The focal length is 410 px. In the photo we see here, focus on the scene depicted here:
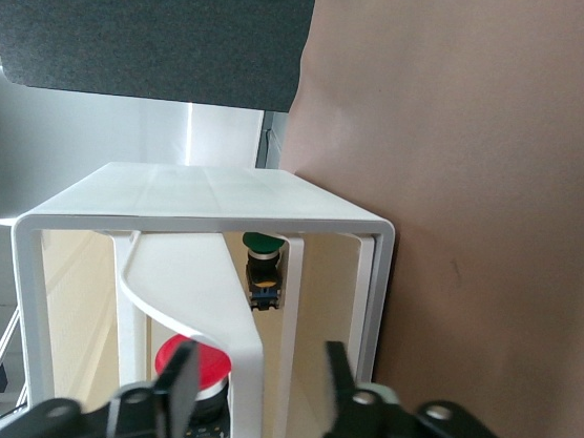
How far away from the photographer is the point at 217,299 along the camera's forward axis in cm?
19.8

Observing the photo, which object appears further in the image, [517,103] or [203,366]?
[517,103]

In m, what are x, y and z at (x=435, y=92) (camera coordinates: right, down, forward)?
(0.110, -0.097, 0.315)

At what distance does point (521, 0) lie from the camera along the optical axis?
0.779 feet

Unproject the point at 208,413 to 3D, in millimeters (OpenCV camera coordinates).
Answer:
(-40, 94, 194)

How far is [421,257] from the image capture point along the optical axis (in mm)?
321

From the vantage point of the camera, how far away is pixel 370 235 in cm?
35.4

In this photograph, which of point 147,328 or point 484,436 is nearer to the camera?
point 484,436

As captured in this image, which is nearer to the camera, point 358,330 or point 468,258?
point 468,258

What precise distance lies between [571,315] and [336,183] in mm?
325

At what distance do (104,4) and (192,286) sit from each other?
2618mm

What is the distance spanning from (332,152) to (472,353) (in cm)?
31.7

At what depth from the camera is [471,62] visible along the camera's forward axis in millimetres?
277

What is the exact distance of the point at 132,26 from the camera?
7.780 feet

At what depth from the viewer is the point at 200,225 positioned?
0.996ft

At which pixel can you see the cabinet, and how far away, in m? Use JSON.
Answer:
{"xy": [209, 190], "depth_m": 0.416}

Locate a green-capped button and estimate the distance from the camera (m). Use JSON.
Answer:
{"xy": [263, 245], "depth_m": 0.362}

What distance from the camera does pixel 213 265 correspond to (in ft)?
0.794

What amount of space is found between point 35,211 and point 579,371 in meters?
0.336
